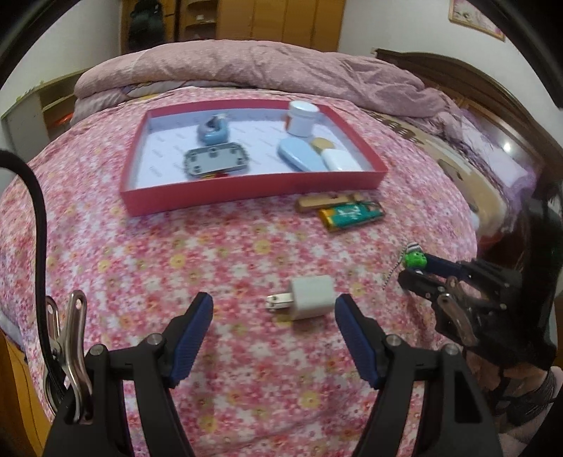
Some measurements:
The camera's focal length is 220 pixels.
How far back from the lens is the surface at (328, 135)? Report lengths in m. around 0.295 m
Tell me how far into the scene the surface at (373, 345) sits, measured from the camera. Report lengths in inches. around 2.8 in
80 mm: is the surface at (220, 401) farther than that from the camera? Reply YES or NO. YES
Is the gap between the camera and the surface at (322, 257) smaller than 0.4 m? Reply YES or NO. YES
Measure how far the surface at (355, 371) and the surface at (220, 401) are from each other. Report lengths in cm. around 9.5 cm
